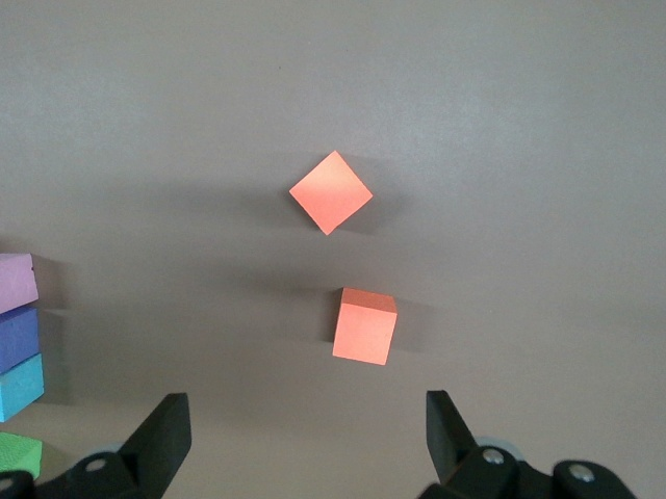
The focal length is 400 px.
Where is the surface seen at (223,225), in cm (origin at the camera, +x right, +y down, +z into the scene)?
(-13.1, -3.1, 47.3)

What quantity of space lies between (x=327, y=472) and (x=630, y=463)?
38.9 centimetres

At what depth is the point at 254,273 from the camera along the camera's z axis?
483 millimetres

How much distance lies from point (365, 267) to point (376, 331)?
0.264 feet

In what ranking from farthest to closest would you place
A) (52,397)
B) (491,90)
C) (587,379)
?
(52,397)
(587,379)
(491,90)

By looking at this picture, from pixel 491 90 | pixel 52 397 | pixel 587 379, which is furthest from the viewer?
pixel 52 397

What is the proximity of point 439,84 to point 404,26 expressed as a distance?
70mm

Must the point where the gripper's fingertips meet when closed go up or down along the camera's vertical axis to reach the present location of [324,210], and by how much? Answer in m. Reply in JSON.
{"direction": "up", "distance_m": 0.100}

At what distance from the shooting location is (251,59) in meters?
0.432

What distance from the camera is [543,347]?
48.3 centimetres

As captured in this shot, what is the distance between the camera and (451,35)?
0.416 m

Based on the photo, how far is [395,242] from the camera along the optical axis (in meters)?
0.465

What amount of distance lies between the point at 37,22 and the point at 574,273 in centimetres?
66.2

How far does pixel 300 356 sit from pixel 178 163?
10.70 inches

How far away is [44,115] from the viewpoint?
0.457 metres

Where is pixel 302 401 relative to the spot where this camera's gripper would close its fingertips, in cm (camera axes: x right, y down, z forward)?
(-3.1, 13.4, 35.3)

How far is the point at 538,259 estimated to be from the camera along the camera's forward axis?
1.510 ft

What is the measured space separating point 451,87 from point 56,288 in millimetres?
528

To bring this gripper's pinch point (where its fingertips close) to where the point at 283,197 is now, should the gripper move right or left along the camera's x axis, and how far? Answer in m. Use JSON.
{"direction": "left", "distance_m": 0.048}

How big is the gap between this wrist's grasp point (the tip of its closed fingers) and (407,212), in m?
0.325

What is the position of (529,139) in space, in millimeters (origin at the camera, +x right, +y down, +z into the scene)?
(210, -121, 434)

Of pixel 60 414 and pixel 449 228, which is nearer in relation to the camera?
pixel 449 228

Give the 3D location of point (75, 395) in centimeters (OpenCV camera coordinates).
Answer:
(-34.7, 19.4, 53.3)

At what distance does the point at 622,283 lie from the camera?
0.461 metres

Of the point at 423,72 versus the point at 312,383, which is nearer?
the point at 423,72

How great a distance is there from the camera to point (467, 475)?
9.7 centimetres

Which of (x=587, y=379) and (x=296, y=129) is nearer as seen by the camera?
(x=296, y=129)
